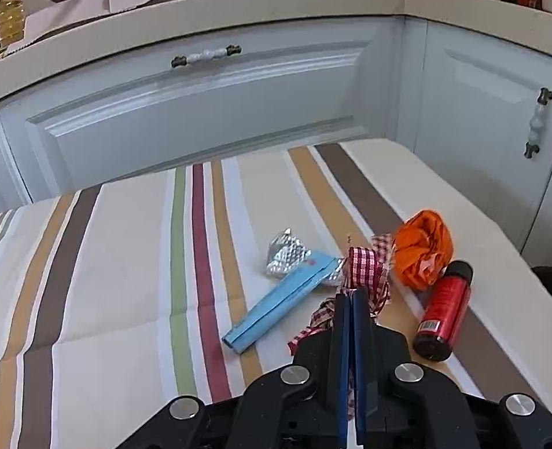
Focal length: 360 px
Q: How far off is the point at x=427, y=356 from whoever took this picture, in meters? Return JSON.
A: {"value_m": 0.176}
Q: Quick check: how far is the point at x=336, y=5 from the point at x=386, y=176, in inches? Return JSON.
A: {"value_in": 15.9}
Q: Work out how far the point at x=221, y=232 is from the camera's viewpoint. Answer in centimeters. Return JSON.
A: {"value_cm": 29.4}
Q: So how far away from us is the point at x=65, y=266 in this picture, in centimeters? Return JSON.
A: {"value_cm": 28.0}
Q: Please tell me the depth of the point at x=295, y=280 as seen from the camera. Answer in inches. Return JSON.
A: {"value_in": 8.5}
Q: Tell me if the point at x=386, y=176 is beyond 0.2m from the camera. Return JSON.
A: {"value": true}
